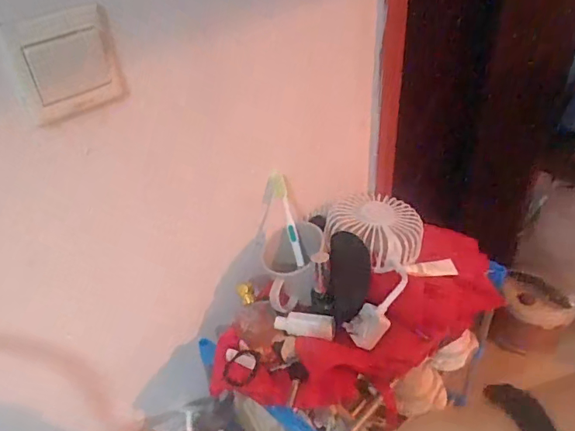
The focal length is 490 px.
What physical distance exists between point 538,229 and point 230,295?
4.307 feet

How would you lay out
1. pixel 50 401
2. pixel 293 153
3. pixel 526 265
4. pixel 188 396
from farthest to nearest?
pixel 526 265
pixel 293 153
pixel 188 396
pixel 50 401

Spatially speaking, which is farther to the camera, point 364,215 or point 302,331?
point 364,215

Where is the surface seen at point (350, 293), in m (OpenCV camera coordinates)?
(0.082, 0.102, 0.637)

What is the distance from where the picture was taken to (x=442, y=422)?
293mm

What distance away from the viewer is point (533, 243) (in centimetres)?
167.5

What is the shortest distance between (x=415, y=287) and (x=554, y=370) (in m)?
1.41

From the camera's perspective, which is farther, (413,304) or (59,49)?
(413,304)

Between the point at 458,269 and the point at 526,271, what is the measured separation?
1182mm

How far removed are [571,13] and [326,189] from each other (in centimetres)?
49.9

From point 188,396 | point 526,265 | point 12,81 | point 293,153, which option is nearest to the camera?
point 12,81

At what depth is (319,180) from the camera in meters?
0.97

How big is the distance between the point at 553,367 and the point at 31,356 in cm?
173.5

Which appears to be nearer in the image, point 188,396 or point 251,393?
point 251,393

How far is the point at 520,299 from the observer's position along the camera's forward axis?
166.6cm

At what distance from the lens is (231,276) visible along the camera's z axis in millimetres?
717

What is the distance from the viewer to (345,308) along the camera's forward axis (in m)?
0.64

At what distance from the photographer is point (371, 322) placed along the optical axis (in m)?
0.60

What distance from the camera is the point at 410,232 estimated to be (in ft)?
2.34

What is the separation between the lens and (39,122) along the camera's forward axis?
0.43 metres

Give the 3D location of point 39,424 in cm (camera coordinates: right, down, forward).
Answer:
(-28.9, 24.4, 56.8)

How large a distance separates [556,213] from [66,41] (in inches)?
63.54

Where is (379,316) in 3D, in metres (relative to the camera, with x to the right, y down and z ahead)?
(0.114, 0.125, 0.604)
